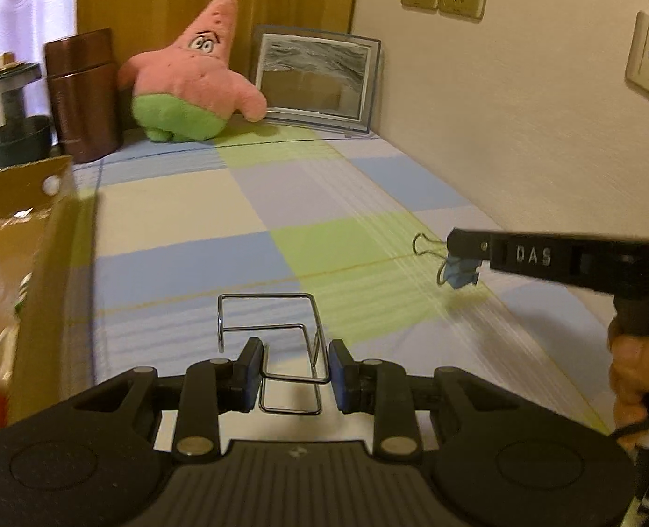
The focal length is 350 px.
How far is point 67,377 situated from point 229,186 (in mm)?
279

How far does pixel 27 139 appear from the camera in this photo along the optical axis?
1.116ft

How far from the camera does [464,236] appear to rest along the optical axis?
208 mm

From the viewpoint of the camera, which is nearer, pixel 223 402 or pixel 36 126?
pixel 223 402

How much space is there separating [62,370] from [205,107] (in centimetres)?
38.3

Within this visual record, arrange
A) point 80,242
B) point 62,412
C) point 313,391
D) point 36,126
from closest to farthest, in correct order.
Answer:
point 62,412
point 313,391
point 80,242
point 36,126

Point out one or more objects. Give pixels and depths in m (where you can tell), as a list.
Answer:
- binder clip (461, 272): 0.230 m
- open cardboard box (31, 208): 0.294 m
- bent chrome wire hook (269, 327)
- brown canister (85, 95): 0.356 m
- pink star plush (190, 76): 0.397 m
- dark jar (14, 114): 0.316 m

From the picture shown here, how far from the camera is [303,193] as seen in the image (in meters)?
0.401

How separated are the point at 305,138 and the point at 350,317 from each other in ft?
1.176

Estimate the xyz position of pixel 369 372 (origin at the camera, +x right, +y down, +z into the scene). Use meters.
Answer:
(0.014, 0.034, 0.106)

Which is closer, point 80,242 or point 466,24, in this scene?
point 80,242

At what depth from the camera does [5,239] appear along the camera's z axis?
25.7 centimetres

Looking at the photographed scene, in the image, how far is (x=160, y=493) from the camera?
1.75 inches

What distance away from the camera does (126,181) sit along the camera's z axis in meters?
0.376

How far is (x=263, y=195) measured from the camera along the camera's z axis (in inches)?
15.22

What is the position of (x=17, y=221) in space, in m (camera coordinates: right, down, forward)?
(-0.346, -0.048, 0.281)

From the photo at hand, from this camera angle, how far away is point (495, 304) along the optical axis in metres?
0.305

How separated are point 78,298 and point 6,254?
4.91 inches
